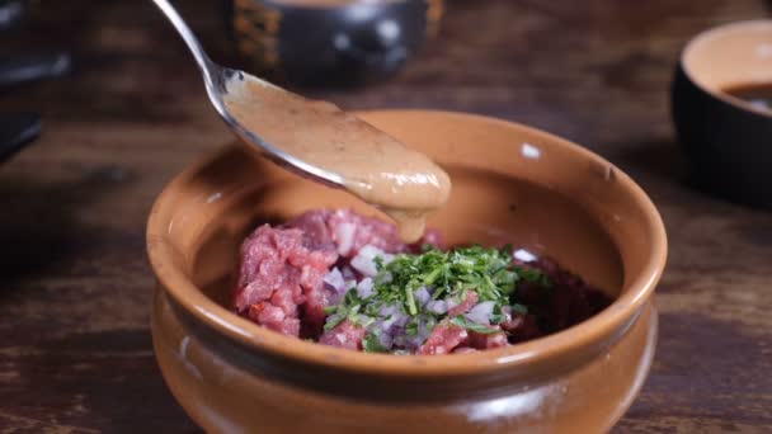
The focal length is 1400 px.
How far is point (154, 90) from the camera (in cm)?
65.3
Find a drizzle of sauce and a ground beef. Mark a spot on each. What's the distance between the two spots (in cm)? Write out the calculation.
Drizzle of sauce: at (344, 152), depth ~ 42.4 cm
Ground beef: at (340, 240), depth ~ 44.4 cm
Gap in the image plane ~ 2.7 cm
Depth gap = 44.4 - 42.4 = 2.0 cm
Straight-line distance = sqrt(gap in the image plane**2 + depth gap**2) = sqrt(2.7**2 + 2.0**2) = 3.4 cm
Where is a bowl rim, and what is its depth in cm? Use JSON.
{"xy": [387, 361], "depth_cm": 34.7}
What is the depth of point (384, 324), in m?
0.406
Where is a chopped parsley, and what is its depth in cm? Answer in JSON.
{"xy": [433, 288], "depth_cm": 41.5}
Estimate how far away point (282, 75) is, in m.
0.640
